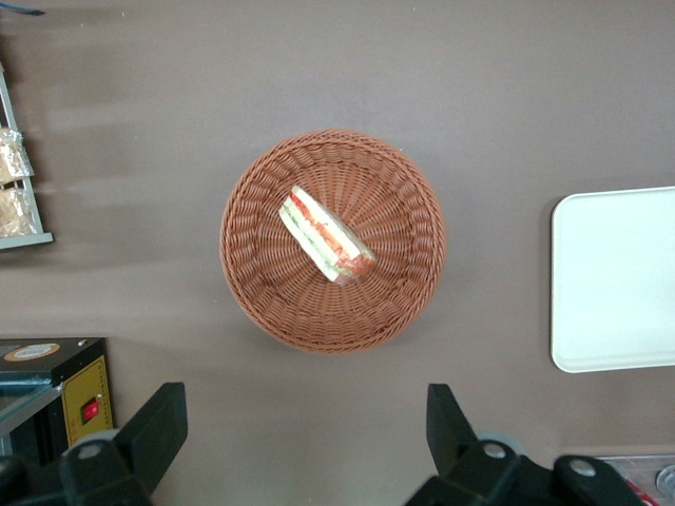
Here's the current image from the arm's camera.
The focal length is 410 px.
Operator: Lateral shift needed to align the end effector with the round reddish-brown basket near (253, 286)? Round it. Write numbers in words.
Robot: left by four inches
Operator: how far to the sandwich from the fingertips
Round it. Write numbers in words.
Robot: thirteen inches
Operator: What forward distance along the approach axis separates the fingertips from the round reddish-brown basket? Round it. Write numbers in words.
Robot: sixteen inches
